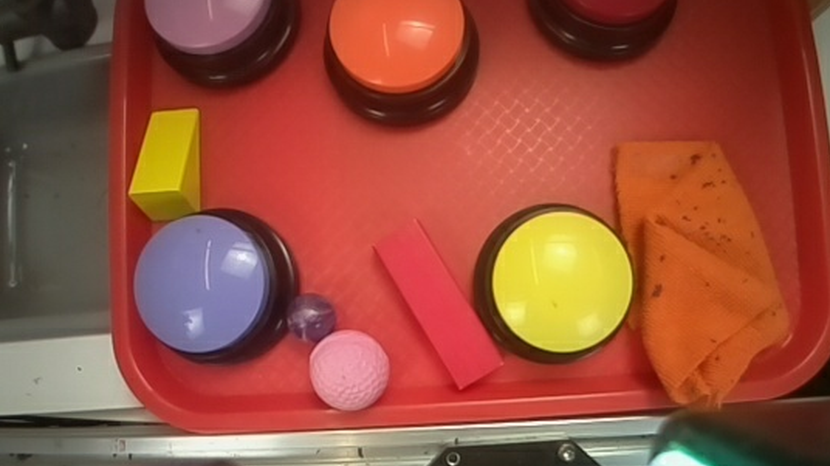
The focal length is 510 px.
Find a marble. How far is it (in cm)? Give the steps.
Position in the image: (310, 316)
Endpoints: (290, 307), (333, 329)
Size in the image = √((333 - 290)² + (329 - 307)²) = 48 px
Real size ≈ 2.4 cm
Depth = focal length × real size / size in the image = 510 × 2.4 / 48 = 25.5 cm
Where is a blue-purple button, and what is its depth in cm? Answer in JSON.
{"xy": [205, 284], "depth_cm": 24.7}
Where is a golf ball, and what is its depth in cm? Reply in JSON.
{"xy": [349, 370], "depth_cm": 24.9}
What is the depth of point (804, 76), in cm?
28.8
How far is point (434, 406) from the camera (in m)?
0.275
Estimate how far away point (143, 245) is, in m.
0.279
